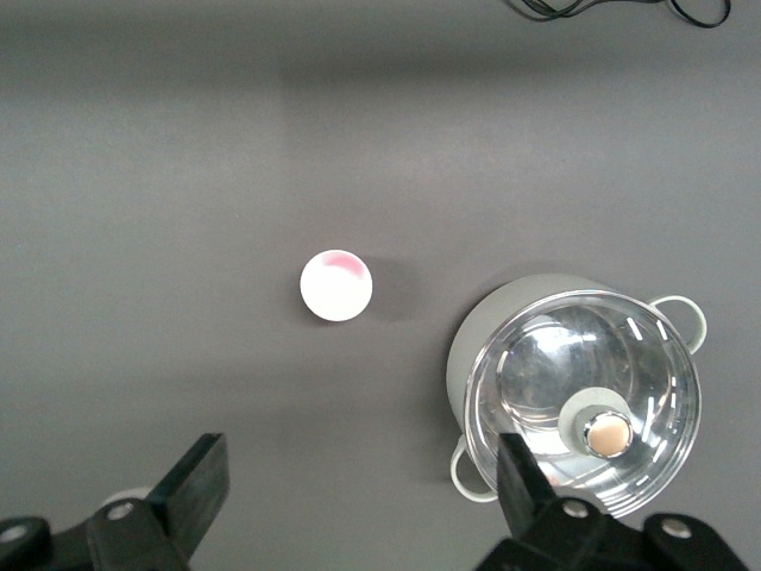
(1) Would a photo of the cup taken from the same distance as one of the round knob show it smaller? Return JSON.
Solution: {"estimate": "no"}
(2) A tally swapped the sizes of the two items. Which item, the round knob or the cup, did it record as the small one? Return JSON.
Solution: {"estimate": "the cup"}
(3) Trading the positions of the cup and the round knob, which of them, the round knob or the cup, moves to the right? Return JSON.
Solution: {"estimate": "the cup"}
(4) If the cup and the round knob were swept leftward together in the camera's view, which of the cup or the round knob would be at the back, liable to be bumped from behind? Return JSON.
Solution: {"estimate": "the round knob"}
